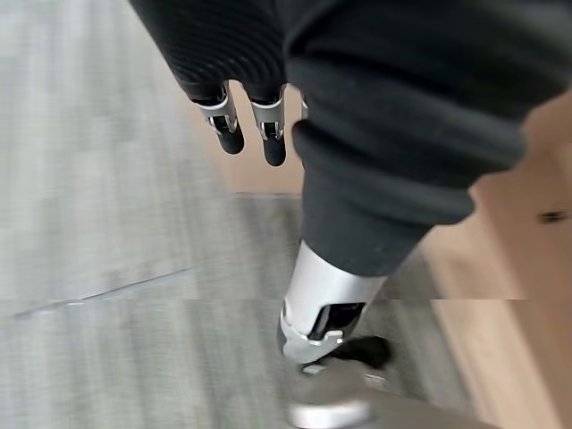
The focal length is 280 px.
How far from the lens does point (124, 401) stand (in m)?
0.538

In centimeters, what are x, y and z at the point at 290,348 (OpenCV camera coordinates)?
(-0.1, 5.1, 11.9)

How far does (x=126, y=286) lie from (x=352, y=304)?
641 millimetres

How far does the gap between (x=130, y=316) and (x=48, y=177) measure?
398 millimetres

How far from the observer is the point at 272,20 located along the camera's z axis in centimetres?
6.4

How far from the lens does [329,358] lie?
1.119ft

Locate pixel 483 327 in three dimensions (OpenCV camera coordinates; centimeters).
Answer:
(35.9, 18.6, 52.7)

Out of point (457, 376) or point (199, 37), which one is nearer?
point (199, 37)

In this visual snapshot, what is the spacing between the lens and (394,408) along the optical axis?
24.6cm

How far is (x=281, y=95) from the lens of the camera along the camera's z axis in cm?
13.5

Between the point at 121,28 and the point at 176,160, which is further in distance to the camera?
the point at 121,28

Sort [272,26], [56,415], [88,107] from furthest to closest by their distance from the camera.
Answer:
[88,107] > [56,415] > [272,26]

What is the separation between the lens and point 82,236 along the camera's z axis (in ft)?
2.059

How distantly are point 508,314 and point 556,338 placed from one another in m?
0.091

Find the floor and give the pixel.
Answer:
(108, 223)

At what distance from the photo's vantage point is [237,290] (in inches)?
23.56

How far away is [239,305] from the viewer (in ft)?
1.938

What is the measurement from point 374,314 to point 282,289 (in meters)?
0.200
